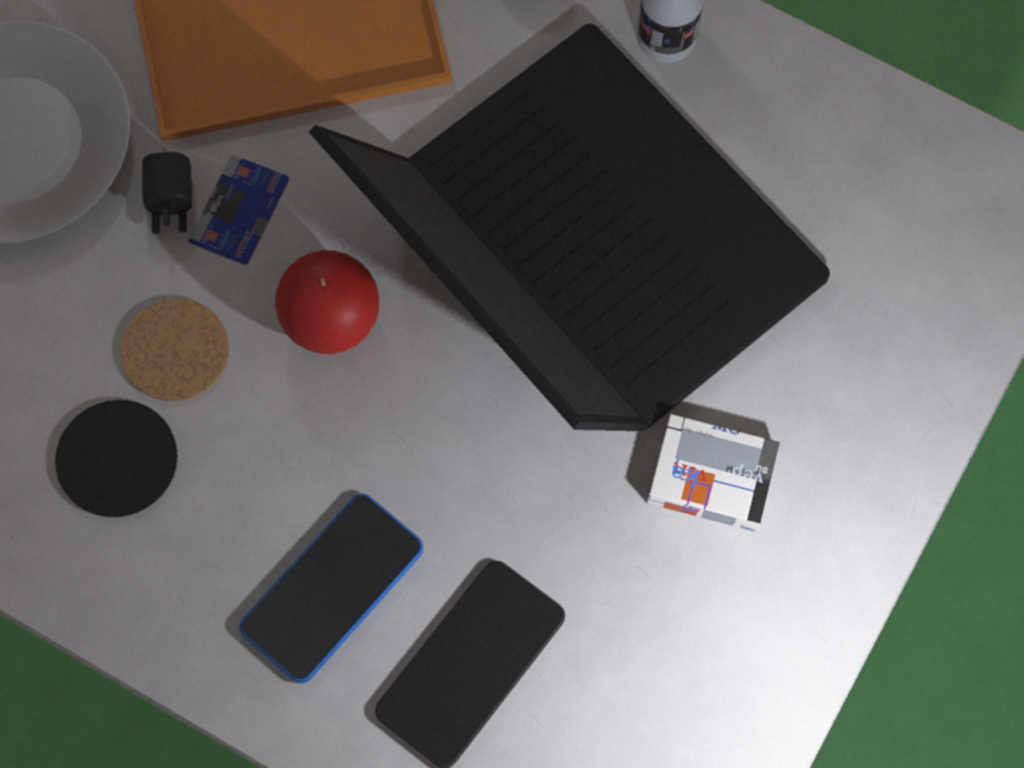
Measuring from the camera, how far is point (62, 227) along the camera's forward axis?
1.66m

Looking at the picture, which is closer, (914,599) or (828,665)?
(828,665)

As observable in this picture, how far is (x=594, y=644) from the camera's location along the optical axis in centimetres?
157.4

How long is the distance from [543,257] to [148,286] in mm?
323

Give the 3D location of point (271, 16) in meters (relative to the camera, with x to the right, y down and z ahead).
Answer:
(-0.205, -0.313, 1.743)

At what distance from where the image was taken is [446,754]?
5.047ft

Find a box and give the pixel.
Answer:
(713, 473)

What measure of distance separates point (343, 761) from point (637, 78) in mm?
613

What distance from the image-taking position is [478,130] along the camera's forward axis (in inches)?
66.91

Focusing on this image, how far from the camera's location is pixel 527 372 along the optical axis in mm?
1457

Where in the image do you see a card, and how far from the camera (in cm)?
(239, 209), 168.8 cm

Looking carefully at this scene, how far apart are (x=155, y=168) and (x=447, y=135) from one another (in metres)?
0.24

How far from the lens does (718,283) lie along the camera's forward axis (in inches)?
65.22

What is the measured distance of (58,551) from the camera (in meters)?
1.60

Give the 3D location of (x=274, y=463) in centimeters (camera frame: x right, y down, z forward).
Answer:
(-18.8, 6.3, 161.9)

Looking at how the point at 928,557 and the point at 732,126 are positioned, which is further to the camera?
the point at 928,557

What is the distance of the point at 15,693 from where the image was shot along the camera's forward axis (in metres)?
2.29

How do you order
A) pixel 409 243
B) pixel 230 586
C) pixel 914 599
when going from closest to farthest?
pixel 409 243
pixel 230 586
pixel 914 599

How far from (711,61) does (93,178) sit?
52.6 cm
